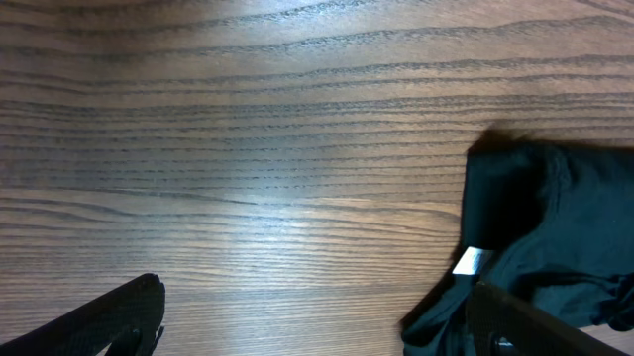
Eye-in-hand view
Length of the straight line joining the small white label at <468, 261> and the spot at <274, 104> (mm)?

184 mm

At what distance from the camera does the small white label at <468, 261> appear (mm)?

236 mm

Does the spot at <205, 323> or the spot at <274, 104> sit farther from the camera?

the spot at <205, 323>

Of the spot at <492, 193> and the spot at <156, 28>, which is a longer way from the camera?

the spot at <492, 193>

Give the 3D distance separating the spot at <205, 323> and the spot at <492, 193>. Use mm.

205 mm

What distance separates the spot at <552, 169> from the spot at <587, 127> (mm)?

42 mm

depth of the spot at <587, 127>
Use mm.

200 mm

